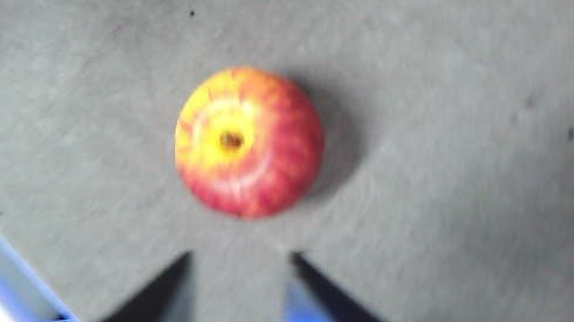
Query: Figure out the distance from the fingertips to the apple at (248, 143). Use cm.
Result: 12.1cm
